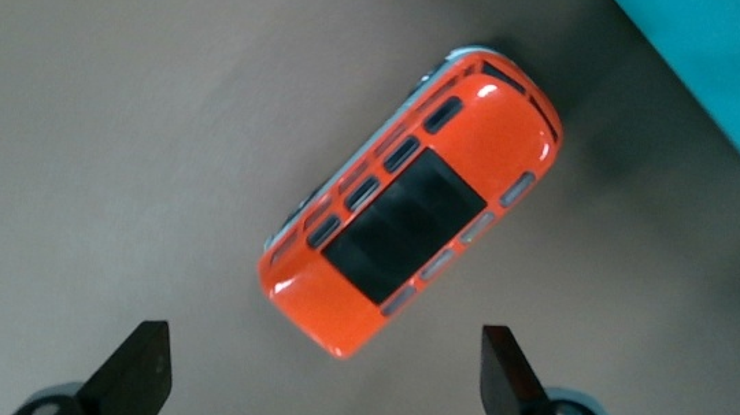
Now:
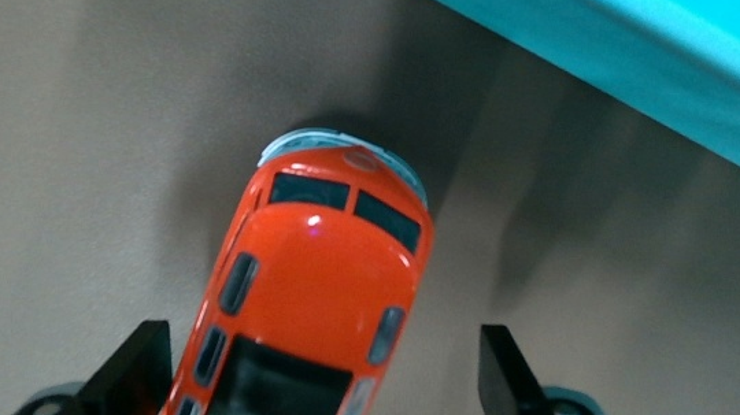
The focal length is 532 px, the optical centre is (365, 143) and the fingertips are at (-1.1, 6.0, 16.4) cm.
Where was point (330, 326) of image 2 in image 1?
[488, 167]
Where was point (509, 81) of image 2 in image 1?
[632, 72]
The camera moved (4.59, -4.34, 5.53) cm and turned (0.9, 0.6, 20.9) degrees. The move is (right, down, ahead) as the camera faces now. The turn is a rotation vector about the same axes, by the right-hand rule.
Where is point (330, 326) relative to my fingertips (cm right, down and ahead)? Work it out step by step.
Match in image 1: (488, 167)
Lens distortion: small
With the camera's turn undone = (488, 167) rotated by (-0.9, -0.6, -20.9) degrees = (484, 131)
Disparity in y = 131 - 326 = -195 px
Pixels from centre = 131 - 143 = -12 px
Depth = (focal length · move down - pixels from centre · move ahead) / disparity = (532 · (-4.34) - (-12) · 5.53) / (-195) = (-2308.88 - (-66.36)) / (-195) = -2242.52 / (-195) = 11.5 cm
Right of the camera = (x - centre x) · depth / focal length = (330 - 365) · 11.5 / 532 = -0.8 cm
Down from the camera = (y - centre y) · depth / focal length = (326 - 143) · 11.5 / 532 = 4.0 cm
Offset = (right, down, depth) - fingertips = (-0.8, 4.0, 11.5) - (-1.1, 6.0, 16.4) = (0.3, -2.0, -4.9) cm
Is that point where the fingertips would close? no
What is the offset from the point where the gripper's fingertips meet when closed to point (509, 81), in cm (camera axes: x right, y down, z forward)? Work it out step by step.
Match in image 1: (632, 72)
Lens distortion: small
With the camera's turn undone = (632, 72) rotated by (-0.9, -0.6, -20.9) degrees = (583, -8)
Disparity in y = -8 - 81 = -89 px
Pixels from centre = -8 - 143 = -151 px
Depth = (focal length · move down - pixels from centre · move ahead) / disparity = (532 · (-4.34) - (-151) · 5.53) / (-89) = (-2308.88 - (-835.03)) / (-89) = -1473.85 / (-89) = 16.6 cm
Right of the camera = (x - centre x) · depth / focal length = (509 - 365) · 16.6 / 532 = 4.5 cm
Down from the camera = (y - centre y) · depth / focal length = (81 - 143) · 16.6 / 532 = -1.9 cm
Offset = (right, down, depth) - fingertips = (4.5, -1.9, 16.6) - (-1.1, 6.0, 16.4) = (5.6, -7.9, 0.2) cm
Is that point where the fingertips would close? no
